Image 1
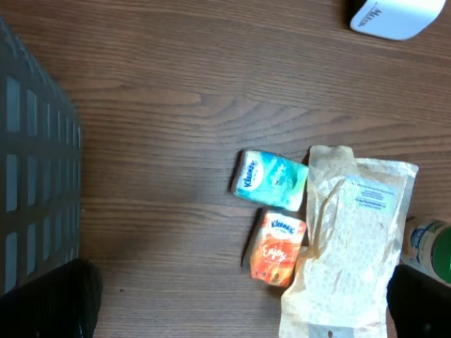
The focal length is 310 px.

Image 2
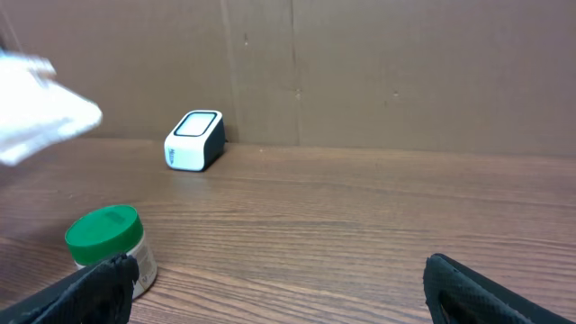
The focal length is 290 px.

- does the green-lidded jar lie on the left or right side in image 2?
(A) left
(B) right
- (A)
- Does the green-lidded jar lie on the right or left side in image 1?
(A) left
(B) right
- (B)
